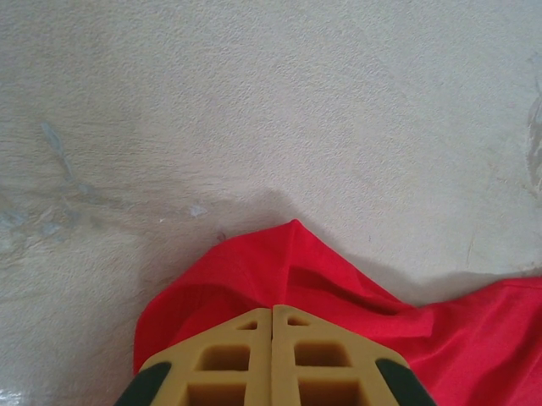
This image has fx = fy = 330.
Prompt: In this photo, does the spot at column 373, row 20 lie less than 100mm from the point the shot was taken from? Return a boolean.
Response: false

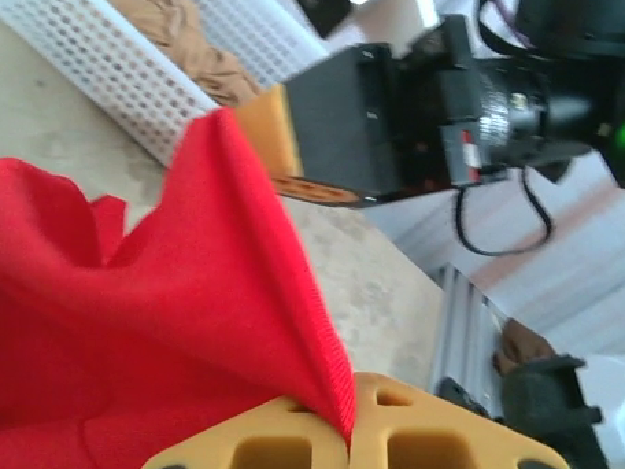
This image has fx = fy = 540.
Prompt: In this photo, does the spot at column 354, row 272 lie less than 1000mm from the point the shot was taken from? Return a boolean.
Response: true

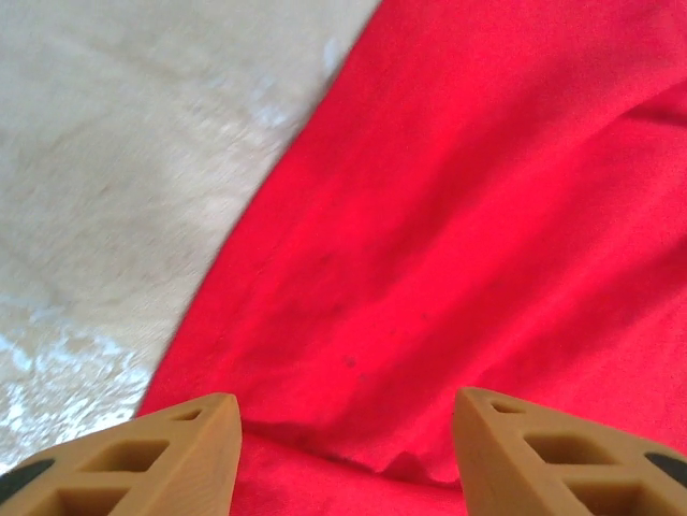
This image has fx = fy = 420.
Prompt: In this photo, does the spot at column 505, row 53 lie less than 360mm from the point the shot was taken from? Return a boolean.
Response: true

